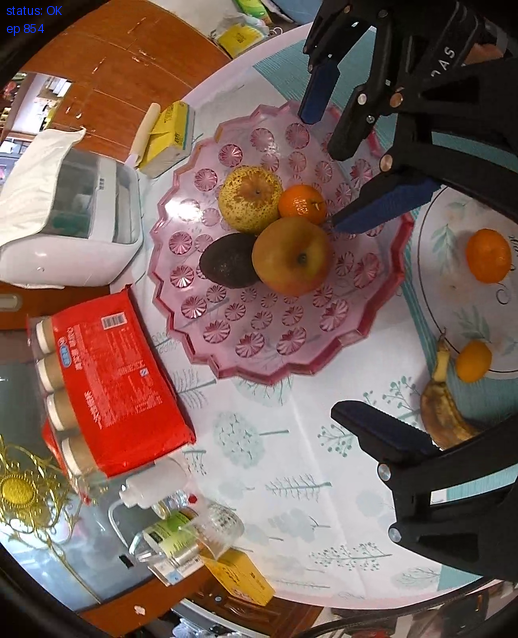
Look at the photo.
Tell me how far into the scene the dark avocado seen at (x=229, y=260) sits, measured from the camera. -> Looks like 22.4 cm.
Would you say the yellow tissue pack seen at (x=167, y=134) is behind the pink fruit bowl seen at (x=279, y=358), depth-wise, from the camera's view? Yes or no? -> yes
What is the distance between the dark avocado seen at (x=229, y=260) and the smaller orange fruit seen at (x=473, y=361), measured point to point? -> Around 23.4 cm.
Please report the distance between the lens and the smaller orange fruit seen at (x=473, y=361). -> Approximately 14.4 cm.
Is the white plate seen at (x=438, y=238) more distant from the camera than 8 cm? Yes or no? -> yes
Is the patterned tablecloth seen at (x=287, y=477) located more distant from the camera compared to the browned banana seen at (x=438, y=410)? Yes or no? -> yes
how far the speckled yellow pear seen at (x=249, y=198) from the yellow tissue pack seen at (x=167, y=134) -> Around 26.0 cm.
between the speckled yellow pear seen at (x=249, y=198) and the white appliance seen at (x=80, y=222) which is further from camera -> The white appliance is more distant.
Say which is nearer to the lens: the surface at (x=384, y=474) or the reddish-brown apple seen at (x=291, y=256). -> The surface at (x=384, y=474) is nearer the lens.
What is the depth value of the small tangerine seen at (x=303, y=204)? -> 19.5 cm from the camera.
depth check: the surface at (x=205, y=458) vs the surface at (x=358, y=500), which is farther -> The surface at (x=205, y=458) is farther.
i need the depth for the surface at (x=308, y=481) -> The depth is 24.6 cm.
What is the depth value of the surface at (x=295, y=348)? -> About 19.4 cm from the camera.
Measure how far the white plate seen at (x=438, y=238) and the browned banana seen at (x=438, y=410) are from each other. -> roughly 15.1 cm
